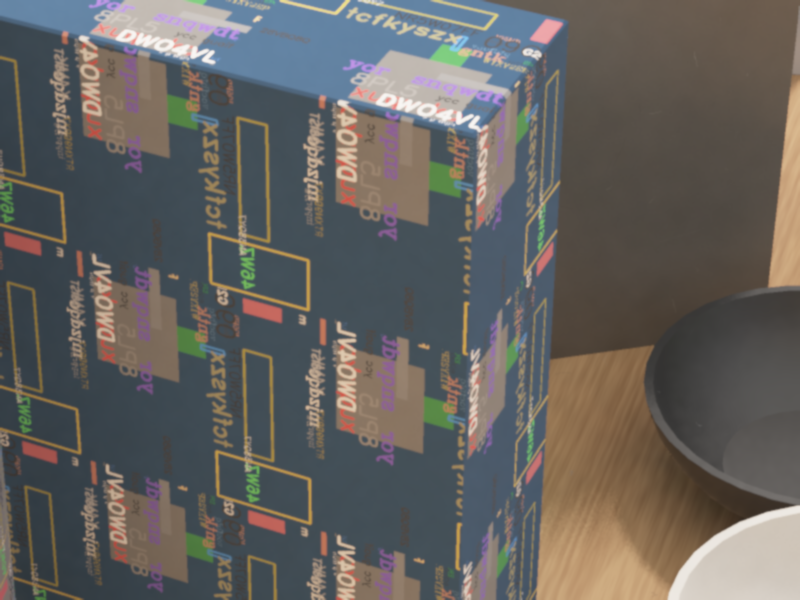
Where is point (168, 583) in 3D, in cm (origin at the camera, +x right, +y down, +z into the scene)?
(-6.7, 8.1, 79.1)

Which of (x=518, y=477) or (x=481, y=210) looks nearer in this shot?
(x=481, y=210)

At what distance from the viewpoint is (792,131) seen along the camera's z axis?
3.527ft

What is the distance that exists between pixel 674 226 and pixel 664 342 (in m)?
0.050

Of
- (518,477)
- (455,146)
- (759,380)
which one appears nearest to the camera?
(455,146)

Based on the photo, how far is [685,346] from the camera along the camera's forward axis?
0.911 metres

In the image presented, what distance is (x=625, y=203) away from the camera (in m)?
0.921

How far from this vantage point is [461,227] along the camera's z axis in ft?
2.215

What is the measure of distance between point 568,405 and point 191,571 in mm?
193

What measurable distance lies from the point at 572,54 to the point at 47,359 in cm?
21.6

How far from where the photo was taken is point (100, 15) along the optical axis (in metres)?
0.703

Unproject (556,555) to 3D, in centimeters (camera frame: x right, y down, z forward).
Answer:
(4.9, 8.1, 86.9)

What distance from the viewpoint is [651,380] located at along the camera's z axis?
34.81 inches

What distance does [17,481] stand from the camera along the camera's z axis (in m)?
0.794

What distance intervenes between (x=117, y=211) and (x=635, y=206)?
254mm

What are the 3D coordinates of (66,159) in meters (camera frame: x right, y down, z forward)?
(-0.087, -0.037, 0.718)

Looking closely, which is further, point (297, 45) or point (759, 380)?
point (759, 380)

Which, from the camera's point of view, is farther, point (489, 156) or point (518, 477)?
point (518, 477)

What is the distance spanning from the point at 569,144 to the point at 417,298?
0.220 meters

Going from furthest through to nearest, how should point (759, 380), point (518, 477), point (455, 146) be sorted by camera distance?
point (759, 380) → point (518, 477) → point (455, 146)

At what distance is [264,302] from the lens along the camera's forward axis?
71.6 cm

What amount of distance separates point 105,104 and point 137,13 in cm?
2.5

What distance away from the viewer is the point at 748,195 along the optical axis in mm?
932
